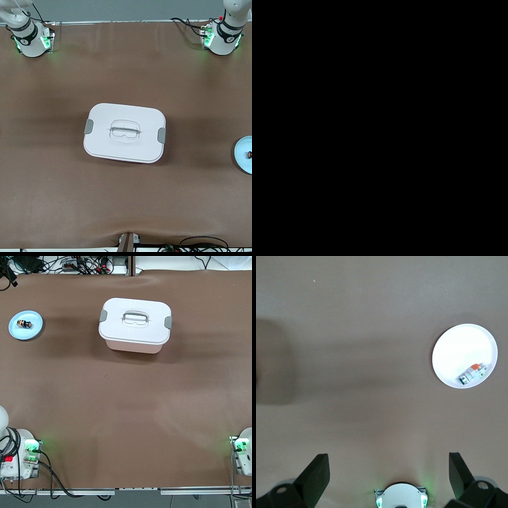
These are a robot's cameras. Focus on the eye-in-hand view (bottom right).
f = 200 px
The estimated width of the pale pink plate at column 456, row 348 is 19 centimeters.
